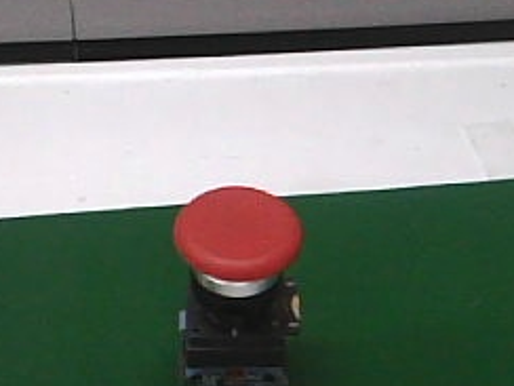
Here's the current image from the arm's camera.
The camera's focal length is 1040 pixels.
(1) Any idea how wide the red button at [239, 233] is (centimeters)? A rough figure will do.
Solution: Best guess: 4 cm.
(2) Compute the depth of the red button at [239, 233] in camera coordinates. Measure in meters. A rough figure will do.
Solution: I'd estimate 0.31 m.
